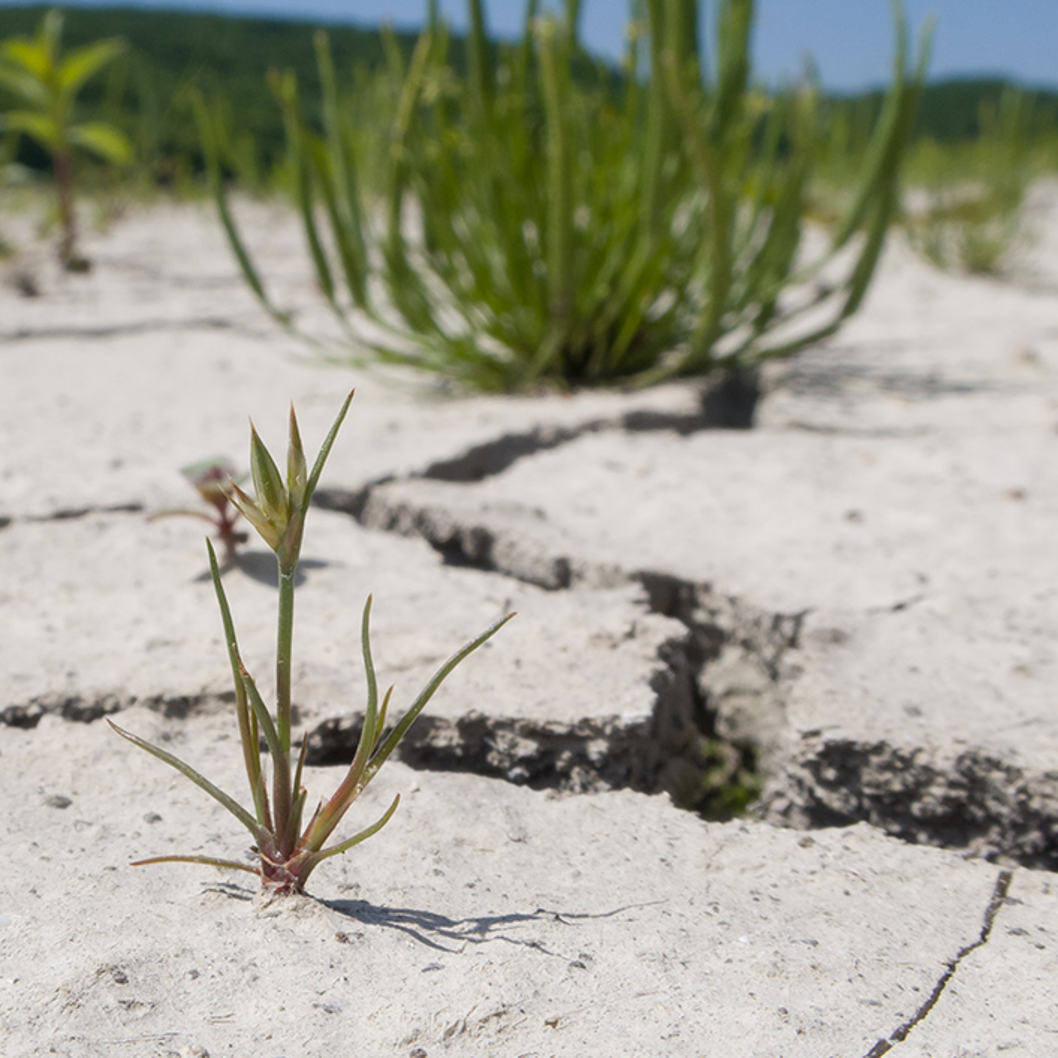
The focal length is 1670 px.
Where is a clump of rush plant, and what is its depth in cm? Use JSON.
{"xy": [581, 174], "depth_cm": 44.8}
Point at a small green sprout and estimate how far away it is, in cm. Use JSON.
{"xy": [268, 720], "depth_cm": 21.0}
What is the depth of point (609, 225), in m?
0.454
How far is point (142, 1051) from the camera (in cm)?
19.5
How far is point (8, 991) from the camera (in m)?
0.203
